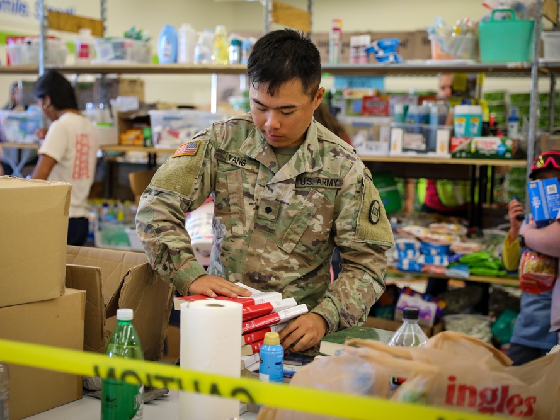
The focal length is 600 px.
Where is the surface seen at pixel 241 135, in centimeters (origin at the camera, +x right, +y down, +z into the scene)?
(-13, -26, 207)

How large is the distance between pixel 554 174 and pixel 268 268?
1.72 meters

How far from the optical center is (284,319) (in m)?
1.68

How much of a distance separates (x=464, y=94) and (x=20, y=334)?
12.3ft

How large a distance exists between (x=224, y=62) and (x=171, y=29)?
0.45 metres

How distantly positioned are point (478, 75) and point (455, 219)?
1.08 m

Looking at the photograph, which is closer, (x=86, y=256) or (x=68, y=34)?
(x=86, y=256)

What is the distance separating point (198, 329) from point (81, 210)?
302 centimetres

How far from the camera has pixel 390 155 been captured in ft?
12.9

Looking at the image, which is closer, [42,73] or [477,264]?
[477,264]

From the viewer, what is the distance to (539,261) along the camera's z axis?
2.80 m

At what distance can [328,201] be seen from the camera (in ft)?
6.62

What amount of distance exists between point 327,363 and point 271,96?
2.97 ft

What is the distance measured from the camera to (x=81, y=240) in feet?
13.2

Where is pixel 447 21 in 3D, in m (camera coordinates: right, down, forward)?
(2.92, -3.28, 10.59)

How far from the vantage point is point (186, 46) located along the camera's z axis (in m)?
4.19

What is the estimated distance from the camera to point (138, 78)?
537cm

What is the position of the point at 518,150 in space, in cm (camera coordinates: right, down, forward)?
(147, -36, 375)

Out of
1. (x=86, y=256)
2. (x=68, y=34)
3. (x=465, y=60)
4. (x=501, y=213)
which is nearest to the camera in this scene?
(x=86, y=256)

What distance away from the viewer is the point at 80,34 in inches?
184

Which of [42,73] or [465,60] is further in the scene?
[42,73]

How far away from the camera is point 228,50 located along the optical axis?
13.6 ft

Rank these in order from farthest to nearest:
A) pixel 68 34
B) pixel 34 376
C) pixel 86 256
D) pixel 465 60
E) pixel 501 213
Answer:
1. pixel 68 34
2. pixel 501 213
3. pixel 465 60
4. pixel 86 256
5. pixel 34 376
